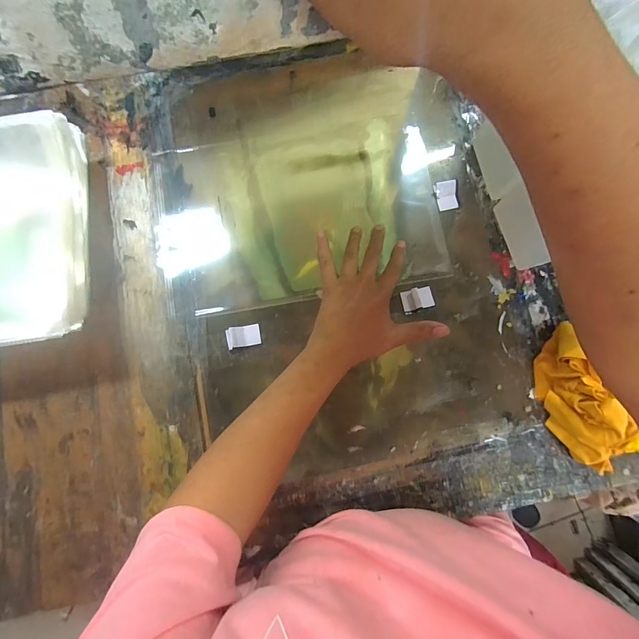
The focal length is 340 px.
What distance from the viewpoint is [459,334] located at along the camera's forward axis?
43.5cm

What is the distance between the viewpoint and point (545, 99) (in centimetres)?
13.0

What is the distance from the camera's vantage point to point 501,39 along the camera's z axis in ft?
0.405

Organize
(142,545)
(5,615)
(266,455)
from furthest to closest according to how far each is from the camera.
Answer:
(5,615), (266,455), (142,545)

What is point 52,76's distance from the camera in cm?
14.9

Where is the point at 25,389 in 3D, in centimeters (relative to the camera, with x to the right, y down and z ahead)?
(-37.4, 9.0, 43.3)

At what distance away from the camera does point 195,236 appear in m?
0.470

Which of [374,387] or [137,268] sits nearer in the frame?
[137,268]

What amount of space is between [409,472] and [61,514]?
1.380 feet

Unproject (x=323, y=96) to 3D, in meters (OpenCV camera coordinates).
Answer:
(0.005, -0.329, 0.501)

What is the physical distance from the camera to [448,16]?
12.3 centimetres

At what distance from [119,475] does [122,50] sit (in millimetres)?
436

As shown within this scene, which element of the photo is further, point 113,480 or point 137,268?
point 137,268

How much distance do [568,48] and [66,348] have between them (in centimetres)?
54.4

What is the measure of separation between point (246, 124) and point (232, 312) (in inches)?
10.91

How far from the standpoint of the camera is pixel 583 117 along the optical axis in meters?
0.129

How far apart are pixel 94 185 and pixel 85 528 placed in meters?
0.443

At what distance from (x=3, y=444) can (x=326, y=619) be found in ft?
1.453

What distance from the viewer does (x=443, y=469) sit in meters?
0.410

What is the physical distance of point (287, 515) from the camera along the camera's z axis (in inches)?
15.95

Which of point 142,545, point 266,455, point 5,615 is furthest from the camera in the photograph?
point 5,615

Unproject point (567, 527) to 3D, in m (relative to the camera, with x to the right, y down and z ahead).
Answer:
(0.834, 0.699, 1.144)

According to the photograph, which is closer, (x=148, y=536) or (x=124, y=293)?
(x=148, y=536)
